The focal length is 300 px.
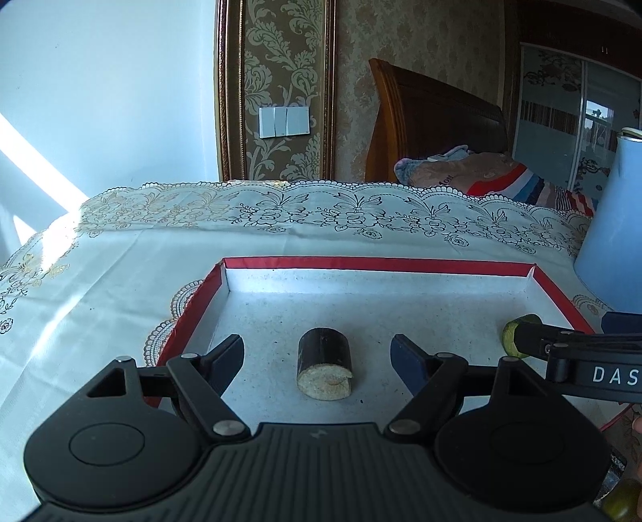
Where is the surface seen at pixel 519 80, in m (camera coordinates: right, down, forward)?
(2.151, -1.989, 2.180)

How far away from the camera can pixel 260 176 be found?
83.8 cm

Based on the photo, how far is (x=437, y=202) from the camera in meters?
0.490

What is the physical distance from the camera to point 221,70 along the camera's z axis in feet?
1.985

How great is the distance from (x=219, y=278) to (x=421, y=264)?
0.177m

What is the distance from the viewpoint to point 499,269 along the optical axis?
0.850 feet

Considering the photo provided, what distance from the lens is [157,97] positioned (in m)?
0.589

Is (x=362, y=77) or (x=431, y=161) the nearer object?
(x=362, y=77)

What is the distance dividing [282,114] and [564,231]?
777 mm

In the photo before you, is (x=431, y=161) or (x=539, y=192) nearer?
(x=431, y=161)

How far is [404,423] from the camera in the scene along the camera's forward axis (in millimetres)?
61

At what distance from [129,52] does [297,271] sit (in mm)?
728

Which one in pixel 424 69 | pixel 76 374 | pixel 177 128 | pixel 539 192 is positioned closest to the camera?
pixel 76 374

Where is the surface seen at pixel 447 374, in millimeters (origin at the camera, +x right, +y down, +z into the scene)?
(41, 34, 84)

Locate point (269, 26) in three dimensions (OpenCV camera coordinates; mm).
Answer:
(-131, -665, 626)

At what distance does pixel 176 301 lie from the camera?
25.0 centimetres

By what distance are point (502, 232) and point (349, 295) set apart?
0.314 m

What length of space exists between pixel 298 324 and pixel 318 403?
74 millimetres

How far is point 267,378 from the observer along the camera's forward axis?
0.188 metres

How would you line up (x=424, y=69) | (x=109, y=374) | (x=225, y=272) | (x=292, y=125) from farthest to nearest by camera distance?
(x=424, y=69) → (x=292, y=125) → (x=225, y=272) → (x=109, y=374)

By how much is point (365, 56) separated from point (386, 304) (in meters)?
1.095

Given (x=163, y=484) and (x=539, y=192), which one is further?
(x=539, y=192)

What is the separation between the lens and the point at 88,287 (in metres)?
0.258
